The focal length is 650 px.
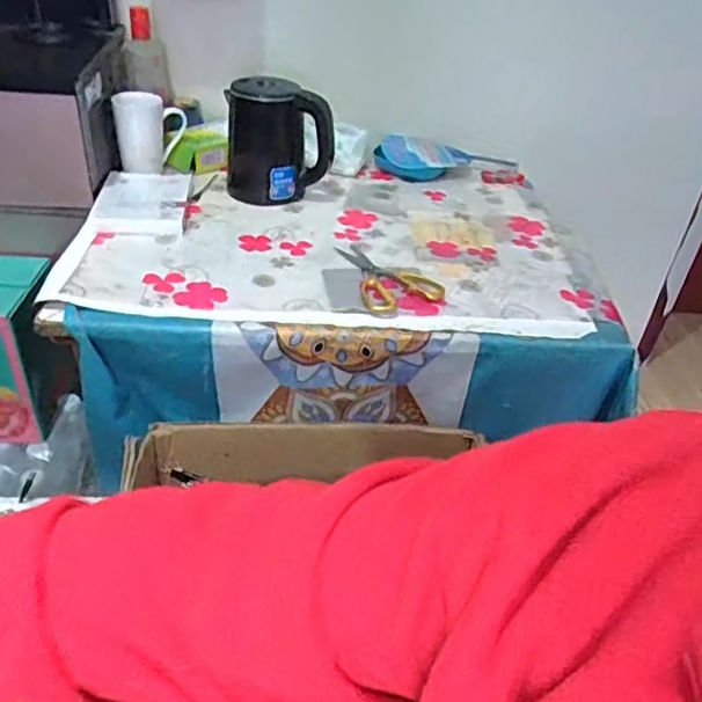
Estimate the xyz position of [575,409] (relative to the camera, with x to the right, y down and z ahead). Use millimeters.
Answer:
(303, 79, 881)

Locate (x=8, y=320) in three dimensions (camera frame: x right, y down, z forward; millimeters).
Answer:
(-459, -41, 876)

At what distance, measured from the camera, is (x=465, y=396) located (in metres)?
0.850

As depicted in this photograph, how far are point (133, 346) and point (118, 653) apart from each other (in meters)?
0.479

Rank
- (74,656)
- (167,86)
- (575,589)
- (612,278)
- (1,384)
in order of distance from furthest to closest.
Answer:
(612,278), (167,86), (1,384), (74,656), (575,589)

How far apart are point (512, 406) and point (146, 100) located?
730mm

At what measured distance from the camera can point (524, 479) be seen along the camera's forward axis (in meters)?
0.248

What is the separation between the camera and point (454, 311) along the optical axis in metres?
0.837

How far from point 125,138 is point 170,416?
1.631 feet

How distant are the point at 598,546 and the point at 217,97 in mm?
1155

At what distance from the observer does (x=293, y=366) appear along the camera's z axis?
794 millimetres

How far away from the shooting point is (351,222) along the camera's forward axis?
1.013 meters

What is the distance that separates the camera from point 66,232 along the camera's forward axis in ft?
3.180

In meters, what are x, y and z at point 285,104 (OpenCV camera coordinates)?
(-0.096, -0.361, 0.957)

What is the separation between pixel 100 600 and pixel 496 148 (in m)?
1.448

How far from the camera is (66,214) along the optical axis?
94.6cm

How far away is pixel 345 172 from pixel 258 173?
0.200 metres

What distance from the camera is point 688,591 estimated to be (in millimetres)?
197

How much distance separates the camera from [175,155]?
3.672ft

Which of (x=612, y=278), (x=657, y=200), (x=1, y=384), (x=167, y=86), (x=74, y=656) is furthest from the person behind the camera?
(x=612, y=278)

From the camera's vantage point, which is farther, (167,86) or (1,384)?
(167,86)

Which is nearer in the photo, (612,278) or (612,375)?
(612,375)

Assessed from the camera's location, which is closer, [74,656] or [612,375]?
[74,656]
